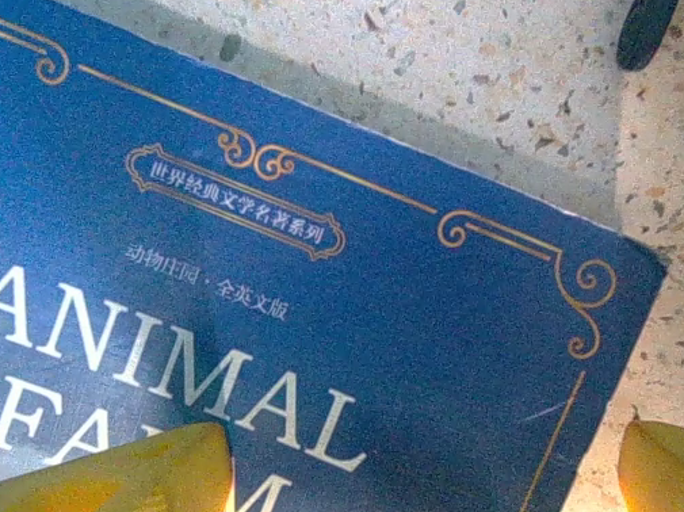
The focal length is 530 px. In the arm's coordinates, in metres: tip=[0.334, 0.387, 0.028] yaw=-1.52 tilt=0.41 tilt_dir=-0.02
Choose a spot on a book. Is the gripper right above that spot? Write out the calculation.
Book: at (405, 335)
Going straight down, the gripper lands at: (422, 448)
Error right in the image ≈ -0.003 m
Error up in the image ≈ 0.021 m
Image right, in the arm's axes = (cos(yaw), sin(yaw)) = (cos(-1.52), sin(-1.52)) = (0.051, -0.999)
Image up, in the arm's axes = (-sin(yaw), cos(yaw)) = (0.999, 0.051)
Move = error right * image right + error up * image up = -0.003 * (0.051, -0.999) + 0.021 * (0.999, 0.051) = (0.021, 0.004) m
Target = tip + move = (0.334, 0.387) + (0.021, 0.004) = (0.355, 0.391) m
Distance to move = sqrt(0.021^2 + 0.004^2) = 0.021 m
Lined up (within 0.02 m)? 0.021 >= 0.02, so no
